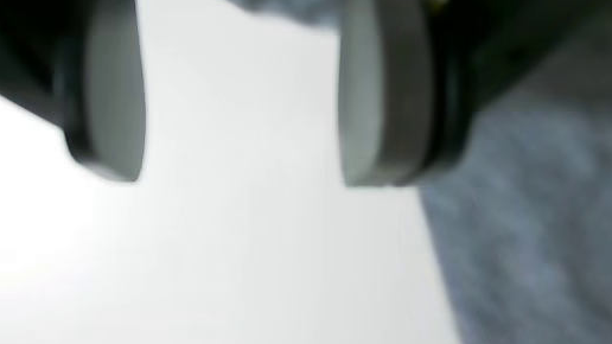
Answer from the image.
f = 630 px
camera-to-spot at pixel (317, 282) distance = 20.5 centimeters
lens-to-spot at pixel (389, 222) distance = 20.0 centimeters
depth to the spot at pixel (171, 153) = 21.0 centimeters
